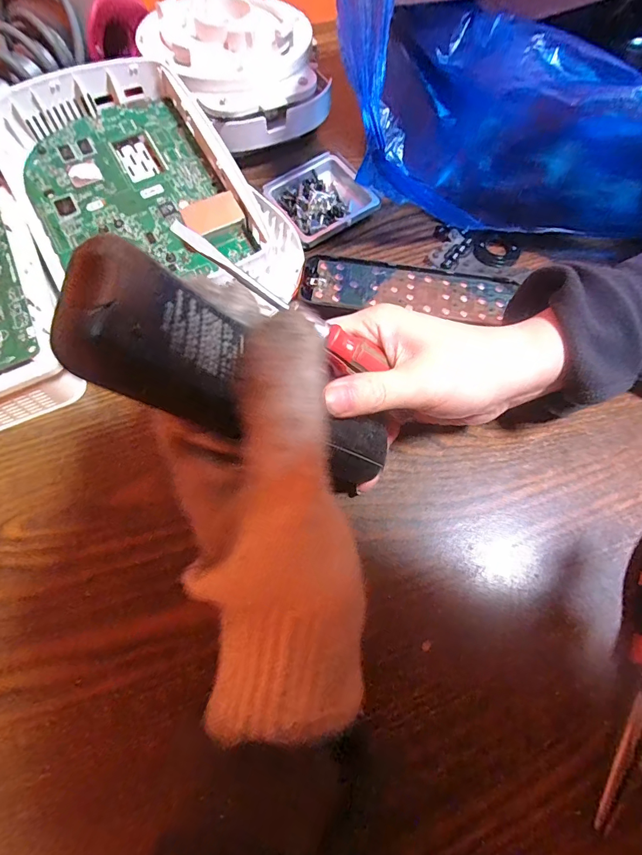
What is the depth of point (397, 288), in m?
0.273
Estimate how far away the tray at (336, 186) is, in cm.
31.7
